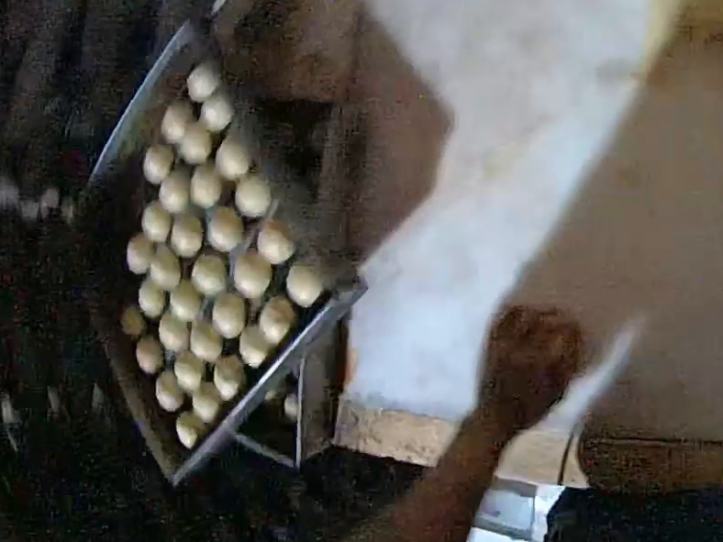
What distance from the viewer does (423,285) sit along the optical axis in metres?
0.598

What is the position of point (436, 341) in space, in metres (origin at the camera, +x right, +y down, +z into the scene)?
(0.076, 0.073, 0.588)

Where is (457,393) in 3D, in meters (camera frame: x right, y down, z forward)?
(0.095, 0.128, 0.579)

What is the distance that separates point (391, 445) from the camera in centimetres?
65.4

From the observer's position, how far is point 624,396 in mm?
498

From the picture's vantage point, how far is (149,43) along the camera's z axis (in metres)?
0.734

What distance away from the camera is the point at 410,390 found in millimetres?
603

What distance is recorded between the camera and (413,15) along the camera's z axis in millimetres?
605

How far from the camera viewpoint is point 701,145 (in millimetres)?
434

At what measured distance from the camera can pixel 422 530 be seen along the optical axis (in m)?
0.518

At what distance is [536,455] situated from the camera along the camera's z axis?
1.782 ft

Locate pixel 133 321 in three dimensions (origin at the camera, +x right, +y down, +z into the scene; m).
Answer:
(-0.332, 0.078, 0.758)

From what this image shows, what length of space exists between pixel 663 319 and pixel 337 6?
535 millimetres
